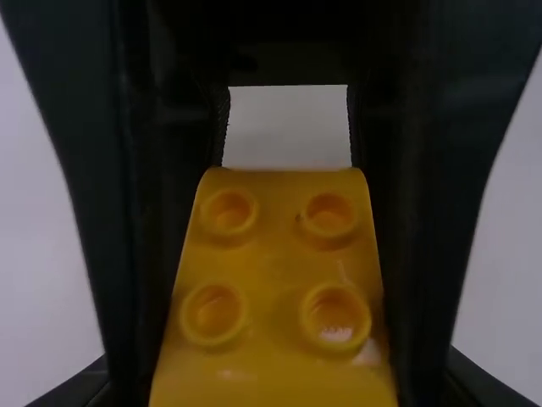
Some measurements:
Would you say the surface at (499, 365) lies more than 20 cm from where the camera is? Reply YES or NO. NO.
Would you say the surface at (237, 198) lies more than 10 cm from where the camera is? Reply YES or NO. NO.
Would you say the surface at (218, 192) lies more than 5 cm from where the camera is? Reply YES or NO. YES.
Would you say the surface at (41, 185) lies more than 20 cm from where the camera is? Reply YES or NO. NO.
Would you say the surface at (268, 218) lies more than 14 cm from where the camera is? Reply YES or NO. NO.
Would you say the surface at (509, 20) lies more than 2 cm from where the camera is? Reply YES or NO. YES.
